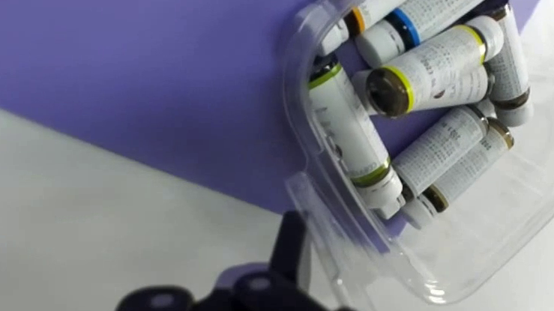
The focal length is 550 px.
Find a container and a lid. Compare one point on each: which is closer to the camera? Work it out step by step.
Container: at (442, 258), depth ≈ 37.4 cm
Lid: at (486, 25), depth ≈ 27.4 cm
Depths: 27.4 < 37.4
Closer to the camera: lid
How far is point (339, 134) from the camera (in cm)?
25.5
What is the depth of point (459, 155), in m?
0.310
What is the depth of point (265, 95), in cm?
25.6
